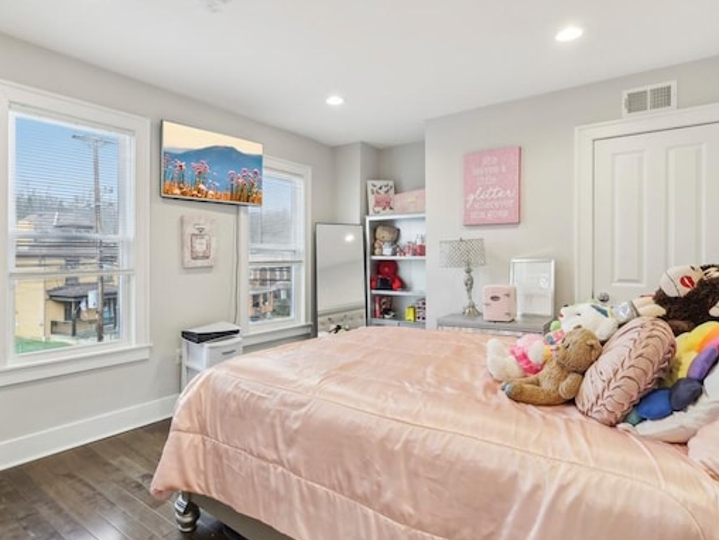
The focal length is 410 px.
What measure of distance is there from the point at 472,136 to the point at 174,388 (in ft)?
10.8

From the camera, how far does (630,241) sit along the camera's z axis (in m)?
3.14

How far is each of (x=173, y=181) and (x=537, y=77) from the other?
2.82 m

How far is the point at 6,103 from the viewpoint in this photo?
2.22 meters

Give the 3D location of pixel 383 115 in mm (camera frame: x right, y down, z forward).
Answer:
(208, -1434, 3806)

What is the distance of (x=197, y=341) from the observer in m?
3.09

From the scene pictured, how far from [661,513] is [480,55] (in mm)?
2600

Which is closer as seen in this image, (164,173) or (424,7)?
(424,7)

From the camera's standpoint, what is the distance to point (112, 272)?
9.19ft

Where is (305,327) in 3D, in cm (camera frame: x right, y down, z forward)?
(-59, 61, 442)

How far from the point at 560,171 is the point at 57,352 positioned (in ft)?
12.7

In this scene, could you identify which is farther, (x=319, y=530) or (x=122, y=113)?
(x=122, y=113)

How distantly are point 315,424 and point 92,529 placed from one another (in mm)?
1292

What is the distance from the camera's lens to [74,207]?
102 inches

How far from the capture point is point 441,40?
8.12 feet

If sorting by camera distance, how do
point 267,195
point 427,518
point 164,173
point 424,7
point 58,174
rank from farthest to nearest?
point 267,195 > point 164,173 > point 58,174 > point 424,7 > point 427,518

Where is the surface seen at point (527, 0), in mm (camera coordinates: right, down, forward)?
(836, -1356, 2117)

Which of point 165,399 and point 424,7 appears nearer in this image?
point 424,7

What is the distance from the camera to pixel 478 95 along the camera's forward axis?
11.1 ft

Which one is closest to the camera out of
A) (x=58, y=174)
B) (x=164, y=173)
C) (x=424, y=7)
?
(x=424, y=7)

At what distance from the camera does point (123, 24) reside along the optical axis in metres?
2.15

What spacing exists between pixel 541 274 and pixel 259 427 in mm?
2664

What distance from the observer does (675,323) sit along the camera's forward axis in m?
1.52
